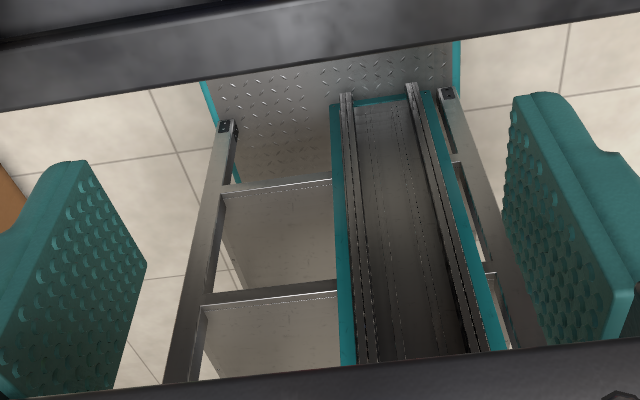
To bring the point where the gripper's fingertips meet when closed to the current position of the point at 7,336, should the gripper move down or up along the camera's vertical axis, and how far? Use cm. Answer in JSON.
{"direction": "down", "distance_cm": 2.5}

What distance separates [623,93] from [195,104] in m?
1.070

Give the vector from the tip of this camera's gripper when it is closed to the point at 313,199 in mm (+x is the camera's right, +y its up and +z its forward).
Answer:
(-9, -1, 918)

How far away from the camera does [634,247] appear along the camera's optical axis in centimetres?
8.0

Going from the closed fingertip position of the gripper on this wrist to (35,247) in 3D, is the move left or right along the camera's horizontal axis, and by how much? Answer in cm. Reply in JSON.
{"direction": "left", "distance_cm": 5.1}

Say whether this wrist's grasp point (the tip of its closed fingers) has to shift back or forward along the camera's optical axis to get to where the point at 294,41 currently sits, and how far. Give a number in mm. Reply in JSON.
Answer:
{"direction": "forward", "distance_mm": 152}

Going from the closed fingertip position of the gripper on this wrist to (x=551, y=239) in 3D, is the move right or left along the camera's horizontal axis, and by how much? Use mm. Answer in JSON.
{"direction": "right", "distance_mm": 46}

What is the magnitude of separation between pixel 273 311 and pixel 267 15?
0.646 meters

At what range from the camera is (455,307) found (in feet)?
2.483

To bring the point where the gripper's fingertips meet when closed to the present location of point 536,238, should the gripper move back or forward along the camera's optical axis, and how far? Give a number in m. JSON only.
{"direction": "back", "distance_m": 0.024}

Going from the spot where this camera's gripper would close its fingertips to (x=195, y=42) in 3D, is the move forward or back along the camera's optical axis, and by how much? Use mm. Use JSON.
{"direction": "forward", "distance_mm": 151}

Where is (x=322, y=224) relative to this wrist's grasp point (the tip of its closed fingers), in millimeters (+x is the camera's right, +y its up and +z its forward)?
(8, -52, 966)

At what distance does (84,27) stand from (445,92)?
96.1 centimetres

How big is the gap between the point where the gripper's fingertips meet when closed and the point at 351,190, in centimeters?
79.9

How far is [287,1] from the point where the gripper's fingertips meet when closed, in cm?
16.9

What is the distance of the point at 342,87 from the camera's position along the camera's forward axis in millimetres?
1169

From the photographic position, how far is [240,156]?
1295mm

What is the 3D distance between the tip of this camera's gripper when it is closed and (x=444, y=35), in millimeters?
185

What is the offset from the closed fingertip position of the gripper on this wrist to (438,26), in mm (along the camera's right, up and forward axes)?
(64, 87, 147)

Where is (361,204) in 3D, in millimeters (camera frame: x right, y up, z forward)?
(69, -7, 899)
